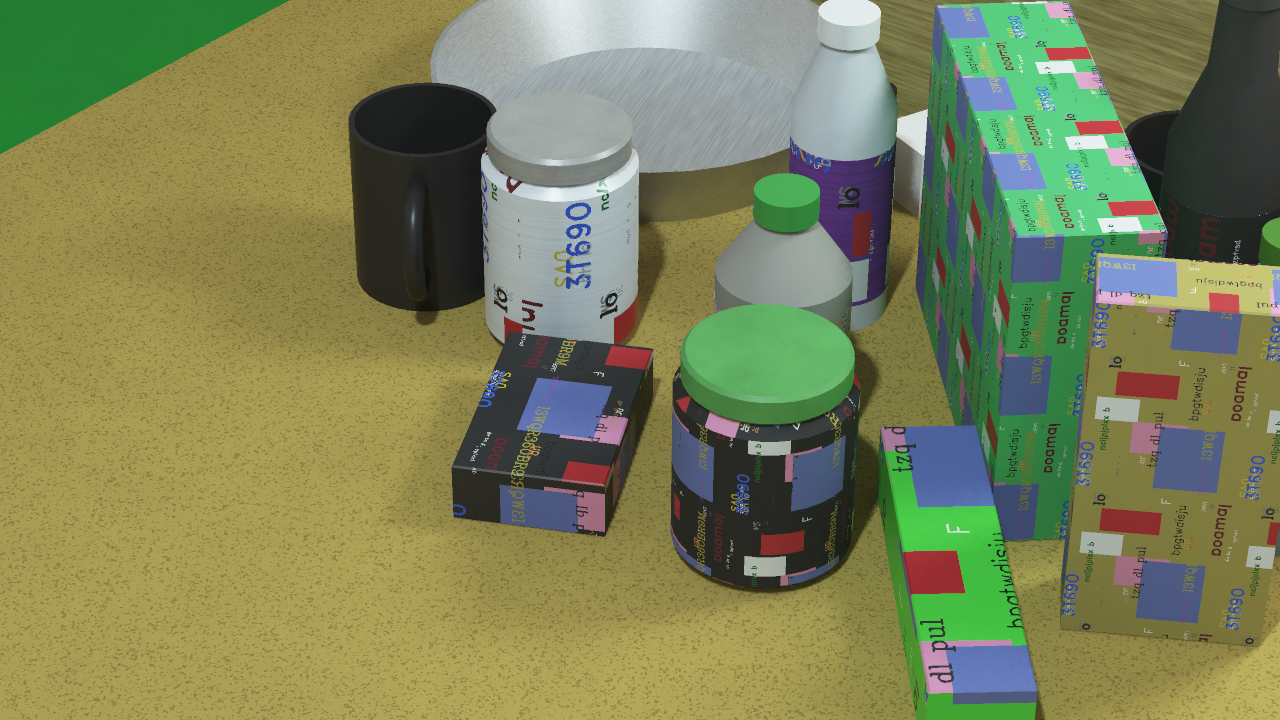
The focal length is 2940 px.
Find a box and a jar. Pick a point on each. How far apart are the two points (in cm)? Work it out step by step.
Box: at (952, 577), depth ~ 126.0 cm
Jar: at (764, 446), depth ~ 126.2 cm
Difference across the image ~ 9.8 cm
Depth difference = 126.2 - 126.0 = 0.2 cm
Straight-line distance = sqrt(difference across the image**2 + depth difference**2) = sqrt(9.8**2 + 0.2**2) = 9.8 cm
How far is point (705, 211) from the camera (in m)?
1.57
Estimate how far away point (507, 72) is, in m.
1.69
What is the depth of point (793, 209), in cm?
131.4
